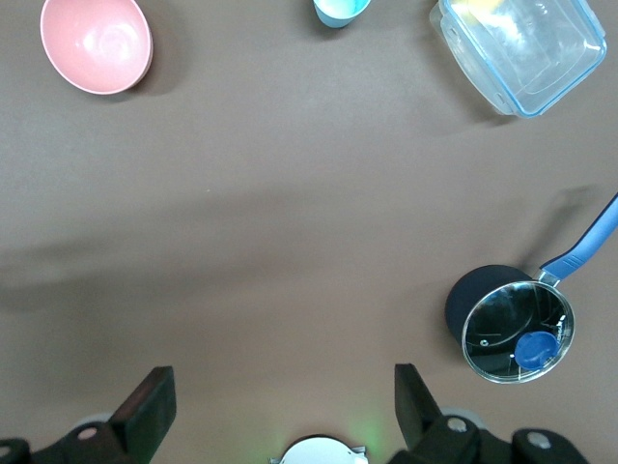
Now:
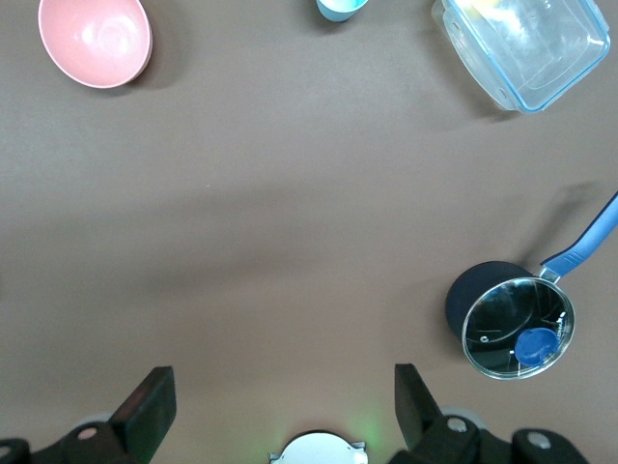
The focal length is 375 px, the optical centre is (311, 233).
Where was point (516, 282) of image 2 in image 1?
[515, 286]
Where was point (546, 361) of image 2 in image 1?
[546, 364]
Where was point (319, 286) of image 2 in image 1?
[319, 290]
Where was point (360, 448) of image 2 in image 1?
[361, 452]
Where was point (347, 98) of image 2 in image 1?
[346, 103]
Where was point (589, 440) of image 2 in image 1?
[591, 444]
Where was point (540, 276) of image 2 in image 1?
[539, 280]
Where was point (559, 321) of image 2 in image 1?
[559, 324]
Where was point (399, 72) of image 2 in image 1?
[397, 77]
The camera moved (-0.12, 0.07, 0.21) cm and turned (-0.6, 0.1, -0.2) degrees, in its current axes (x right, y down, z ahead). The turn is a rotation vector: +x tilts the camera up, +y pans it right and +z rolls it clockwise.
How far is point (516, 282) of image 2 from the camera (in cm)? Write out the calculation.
Same point in image 1: (515, 286)
Lens distortion: small
Corrected for the turn = (515, 286) rotated by (0.6, -0.1, 0.2) degrees = (514, 283)
Parallax in x = 514 - 516 = -2 px, too small to triangulate
Estimated depth ~ 54.0 cm
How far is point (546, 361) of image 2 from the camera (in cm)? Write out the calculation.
Same point in image 1: (546, 364)
Lens distortion: small
Corrected for the turn = (546, 364) rotated by (0.6, -0.1, 0.2) degrees = (544, 360)
Parallax in x = 544 - 546 = -2 px, too small to triangulate
Estimated depth ~ 53.3 cm
